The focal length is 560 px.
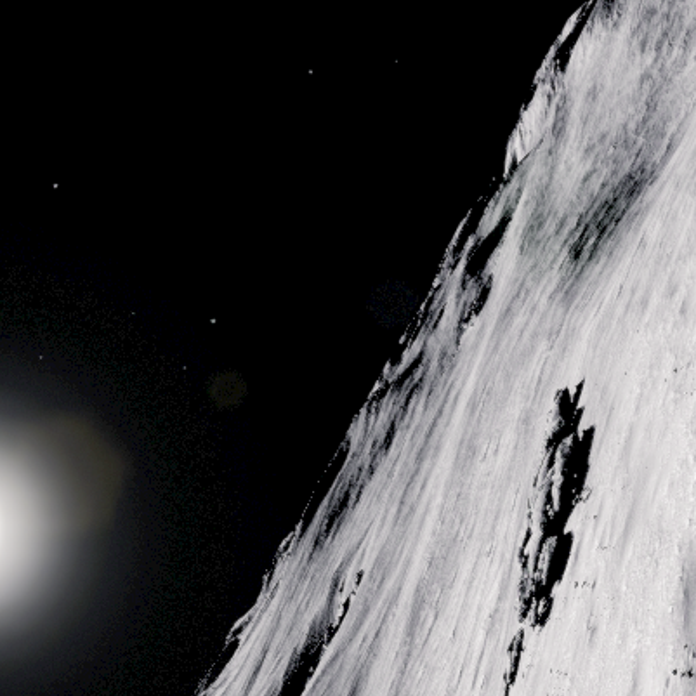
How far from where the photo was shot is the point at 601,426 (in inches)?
446

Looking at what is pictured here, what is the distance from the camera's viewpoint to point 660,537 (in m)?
5.63

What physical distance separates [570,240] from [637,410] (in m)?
48.4

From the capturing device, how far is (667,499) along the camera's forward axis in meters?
5.82

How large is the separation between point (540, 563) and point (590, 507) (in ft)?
7.82

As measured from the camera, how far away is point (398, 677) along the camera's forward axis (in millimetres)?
35903

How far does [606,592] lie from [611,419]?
4.30m

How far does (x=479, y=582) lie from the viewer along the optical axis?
87.7 ft

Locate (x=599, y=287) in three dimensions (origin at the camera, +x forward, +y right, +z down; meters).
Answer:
(24.80, 10.64, -2.56)

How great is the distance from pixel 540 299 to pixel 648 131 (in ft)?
58.0

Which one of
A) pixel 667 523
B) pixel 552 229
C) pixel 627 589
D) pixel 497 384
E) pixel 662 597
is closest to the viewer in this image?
pixel 662 597

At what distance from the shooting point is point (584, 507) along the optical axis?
10.3 meters

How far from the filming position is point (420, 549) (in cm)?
5060

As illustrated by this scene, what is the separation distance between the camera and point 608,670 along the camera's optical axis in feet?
19.1

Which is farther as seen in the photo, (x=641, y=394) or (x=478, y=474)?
(x=478, y=474)

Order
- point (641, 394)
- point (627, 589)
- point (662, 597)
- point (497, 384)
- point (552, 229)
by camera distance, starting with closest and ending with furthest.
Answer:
point (662, 597)
point (627, 589)
point (641, 394)
point (497, 384)
point (552, 229)

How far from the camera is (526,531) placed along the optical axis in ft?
45.3

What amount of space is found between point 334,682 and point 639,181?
186ft

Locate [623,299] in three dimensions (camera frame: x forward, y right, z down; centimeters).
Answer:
(1586, 744, -130)

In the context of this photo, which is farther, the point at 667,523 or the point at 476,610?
the point at 476,610

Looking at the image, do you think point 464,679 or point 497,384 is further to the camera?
point 497,384

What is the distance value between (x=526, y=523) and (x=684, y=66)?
50.7m

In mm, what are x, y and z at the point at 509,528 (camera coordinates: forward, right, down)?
(24628, 6887, 7820)
